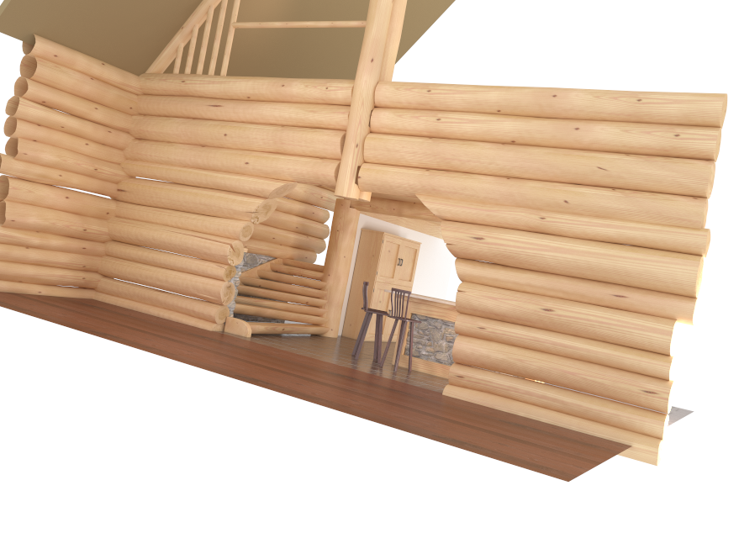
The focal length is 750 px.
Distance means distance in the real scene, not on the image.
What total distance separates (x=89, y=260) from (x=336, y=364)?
18.8 feet

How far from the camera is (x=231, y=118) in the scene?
13.2m

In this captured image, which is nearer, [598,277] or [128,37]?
[598,277]

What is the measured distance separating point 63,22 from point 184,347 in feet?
20.7

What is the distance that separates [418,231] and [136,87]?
25.1 feet

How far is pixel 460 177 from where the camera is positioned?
10.8m

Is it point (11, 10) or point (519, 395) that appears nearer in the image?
point (519, 395)

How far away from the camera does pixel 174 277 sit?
1339cm

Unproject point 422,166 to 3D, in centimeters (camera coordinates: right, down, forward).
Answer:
(80, -166, 1125)

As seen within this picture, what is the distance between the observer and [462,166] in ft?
35.5

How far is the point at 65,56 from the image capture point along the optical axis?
12910 millimetres

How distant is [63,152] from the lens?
13270 mm

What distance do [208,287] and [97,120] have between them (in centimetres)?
389

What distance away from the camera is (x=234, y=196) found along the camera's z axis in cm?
1306

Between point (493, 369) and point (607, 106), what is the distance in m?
3.85

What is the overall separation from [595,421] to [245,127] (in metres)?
7.52

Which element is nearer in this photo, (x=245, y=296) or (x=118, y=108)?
(x=118, y=108)

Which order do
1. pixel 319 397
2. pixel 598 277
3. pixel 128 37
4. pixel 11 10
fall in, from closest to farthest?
pixel 319 397, pixel 598 277, pixel 11 10, pixel 128 37

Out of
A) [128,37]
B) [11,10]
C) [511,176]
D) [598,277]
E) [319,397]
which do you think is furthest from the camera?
[128,37]

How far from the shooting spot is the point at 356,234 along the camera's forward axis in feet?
52.2

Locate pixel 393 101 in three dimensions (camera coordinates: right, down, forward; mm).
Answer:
(378, -2723, 11536)

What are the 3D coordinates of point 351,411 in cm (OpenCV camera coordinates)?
(-20, 145, 803)

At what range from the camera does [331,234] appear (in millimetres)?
15783
